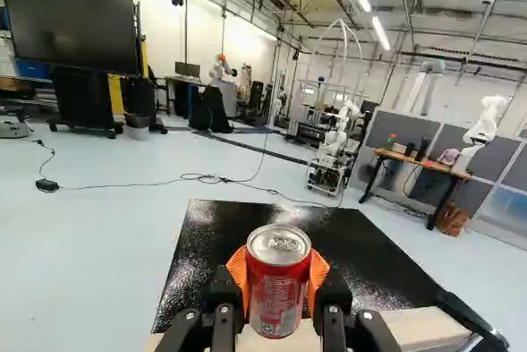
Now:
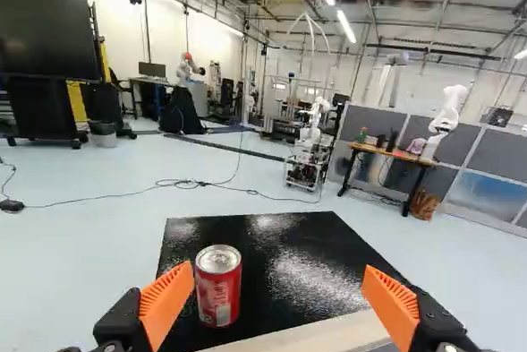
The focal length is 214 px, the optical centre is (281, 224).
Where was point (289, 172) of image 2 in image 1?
[311, 175]
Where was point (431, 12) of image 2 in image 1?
[471, 23]
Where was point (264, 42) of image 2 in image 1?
[296, 47]
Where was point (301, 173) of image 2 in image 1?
[323, 177]
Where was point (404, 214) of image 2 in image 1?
[429, 227]
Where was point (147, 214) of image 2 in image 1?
[170, 204]
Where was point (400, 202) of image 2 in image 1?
[425, 215]
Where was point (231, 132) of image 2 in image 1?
[257, 133]
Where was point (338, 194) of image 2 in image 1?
[360, 201]
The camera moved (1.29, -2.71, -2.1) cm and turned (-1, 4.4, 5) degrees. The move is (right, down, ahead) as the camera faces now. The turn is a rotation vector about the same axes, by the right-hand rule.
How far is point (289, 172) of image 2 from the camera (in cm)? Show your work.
In image 1: (311, 175)
Lens distortion: small
Corrected for the turn = (311, 175) rotated by (1, -4.4, -5) degrees = (290, 170)
Disparity in y = 170 - 172 = -2 px, too small to triangulate
Estimated depth ≈ 315.3 cm
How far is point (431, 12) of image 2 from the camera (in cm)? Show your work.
In image 1: (471, 23)
Lens distortion: too large to triangulate
Estimated depth ≈ 593.7 cm
